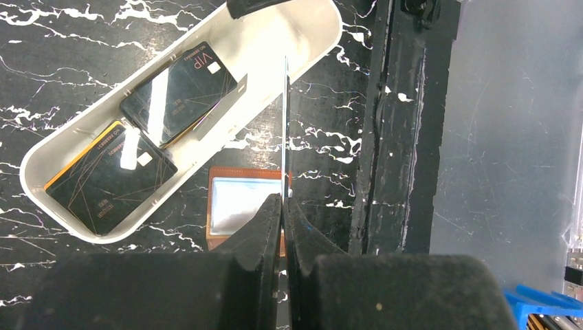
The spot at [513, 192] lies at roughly 551 mm from the camera.
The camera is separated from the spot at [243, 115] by 369 mm.
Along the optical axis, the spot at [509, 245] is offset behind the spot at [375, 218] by 103 mm.
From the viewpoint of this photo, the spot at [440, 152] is 484 mm away.
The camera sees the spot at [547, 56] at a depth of 572 mm.
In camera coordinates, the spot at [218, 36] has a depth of 352 mm.
